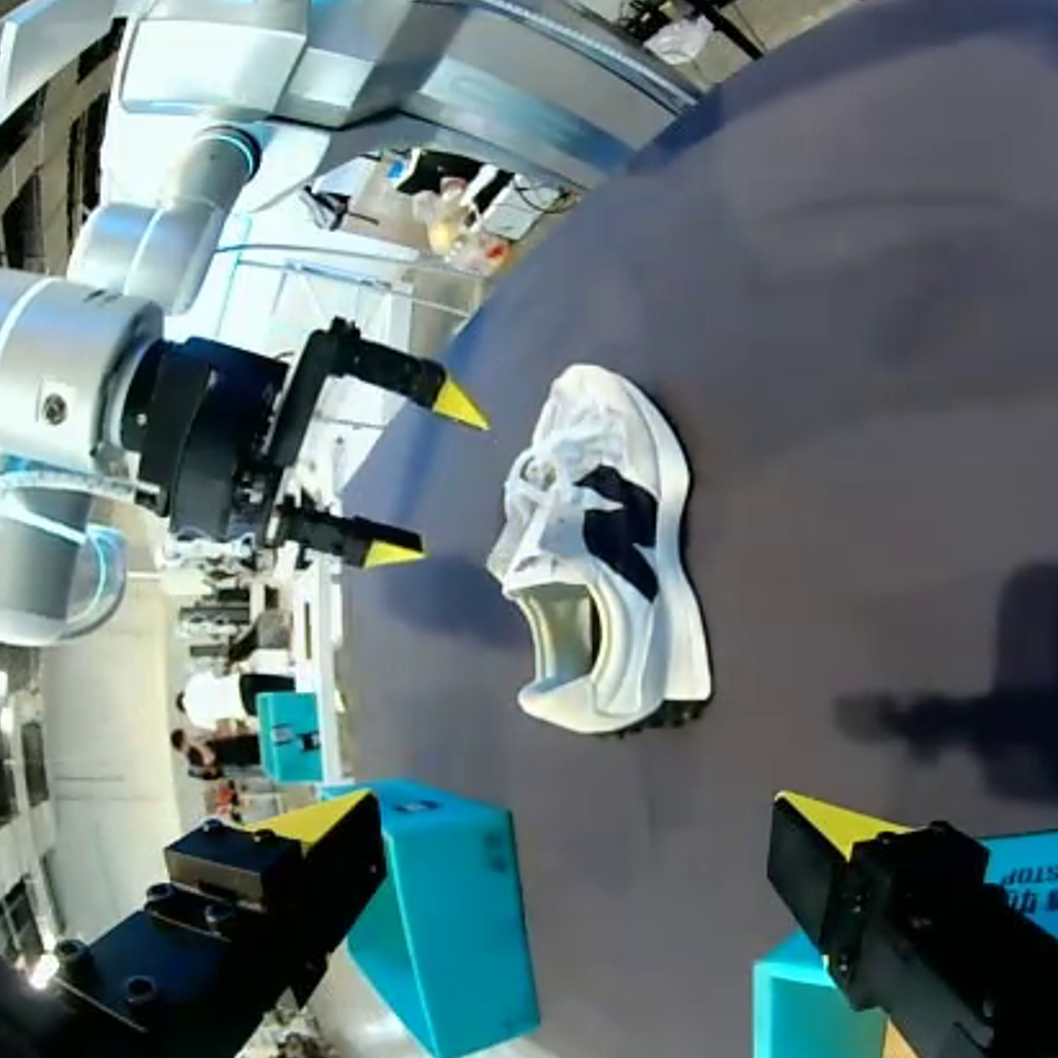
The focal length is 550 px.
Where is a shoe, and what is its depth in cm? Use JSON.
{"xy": [585, 557], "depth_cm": 33.8}
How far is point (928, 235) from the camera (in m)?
0.228
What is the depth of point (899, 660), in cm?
26.1
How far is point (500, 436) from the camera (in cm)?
60.3
